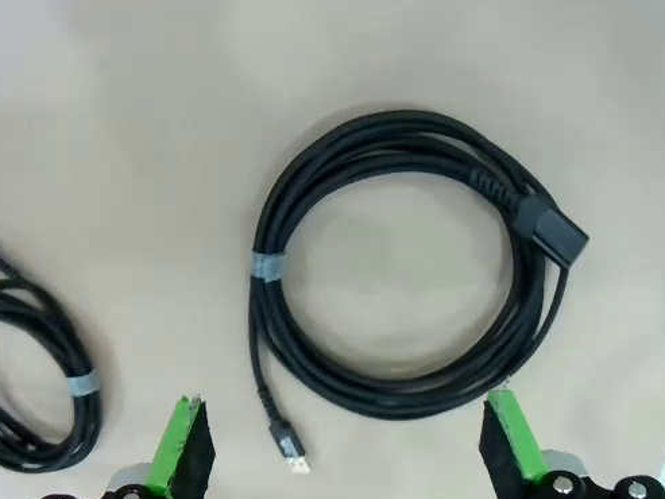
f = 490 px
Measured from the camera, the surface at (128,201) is 223 mm away.
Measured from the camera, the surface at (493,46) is 194 mm away.
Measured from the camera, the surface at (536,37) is 191 mm away.
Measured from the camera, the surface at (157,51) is 203 mm away.
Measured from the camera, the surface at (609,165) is 204 mm away.
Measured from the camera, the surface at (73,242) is 231 mm away.
